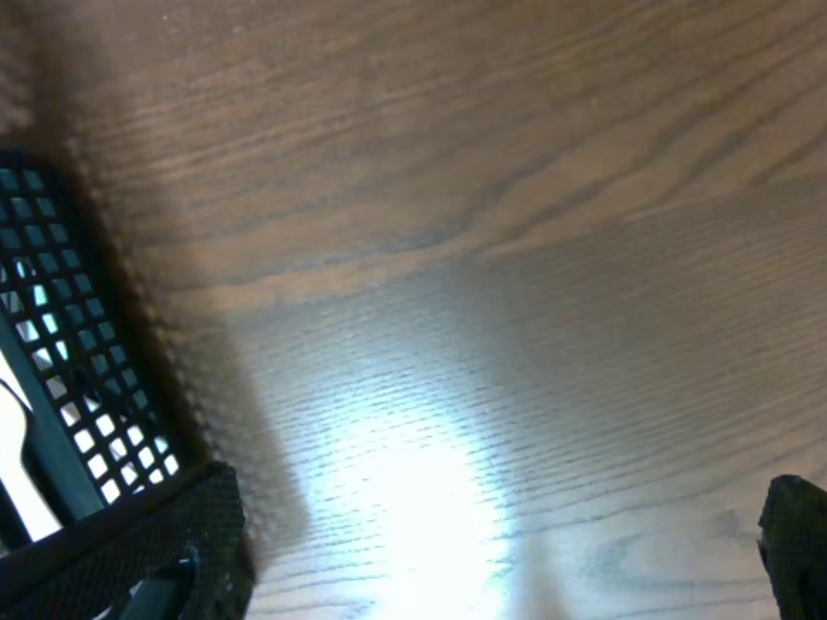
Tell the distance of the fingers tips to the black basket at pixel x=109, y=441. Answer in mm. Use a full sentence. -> From the end effector fingertips to the black basket at pixel x=109, y=441 it is 231 millimeters.
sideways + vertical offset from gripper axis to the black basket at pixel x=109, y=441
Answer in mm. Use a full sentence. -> In gripper coordinates, pointing the fingers straight at the black basket at pixel x=109, y=441 calls for a shift of 173 millimeters left and 86 millimeters down.
